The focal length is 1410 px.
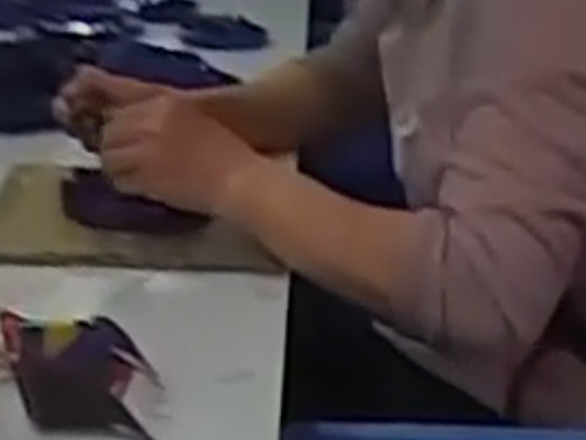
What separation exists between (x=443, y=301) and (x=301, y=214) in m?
0.11

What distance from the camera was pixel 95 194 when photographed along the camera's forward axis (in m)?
1.02

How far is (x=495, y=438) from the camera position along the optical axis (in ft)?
3.01

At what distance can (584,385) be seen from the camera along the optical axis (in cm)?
102.8

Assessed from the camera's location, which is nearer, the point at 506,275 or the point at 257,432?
the point at 257,432

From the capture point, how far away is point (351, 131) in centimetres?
118.1

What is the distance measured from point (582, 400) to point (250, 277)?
266mm

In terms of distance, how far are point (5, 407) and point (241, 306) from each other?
0.25 m

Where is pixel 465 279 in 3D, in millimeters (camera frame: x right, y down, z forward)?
(114, 39, 924)

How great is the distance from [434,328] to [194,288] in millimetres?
165

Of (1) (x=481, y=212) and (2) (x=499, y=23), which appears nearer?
(1) (x=481, y=212)

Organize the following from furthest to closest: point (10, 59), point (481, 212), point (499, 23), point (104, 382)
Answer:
point (10, 59) → point (499, 23) → point (481, 212) → point (104, 382)

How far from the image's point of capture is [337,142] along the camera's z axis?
46.75 inches

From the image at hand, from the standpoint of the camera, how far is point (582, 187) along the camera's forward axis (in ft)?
2.96

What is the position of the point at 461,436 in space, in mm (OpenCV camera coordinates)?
(110, 141, 919)

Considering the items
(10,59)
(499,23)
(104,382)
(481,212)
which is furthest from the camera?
(10,59)

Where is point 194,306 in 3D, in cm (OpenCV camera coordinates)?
(-6.6, 5.8, 95.5)

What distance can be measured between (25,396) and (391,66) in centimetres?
48.8

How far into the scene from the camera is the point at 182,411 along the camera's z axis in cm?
76.7

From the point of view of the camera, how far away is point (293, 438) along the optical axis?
0.94 meters

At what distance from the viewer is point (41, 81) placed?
4.315ft

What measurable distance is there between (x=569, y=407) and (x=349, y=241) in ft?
0.74

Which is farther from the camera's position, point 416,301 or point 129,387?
point 416,301
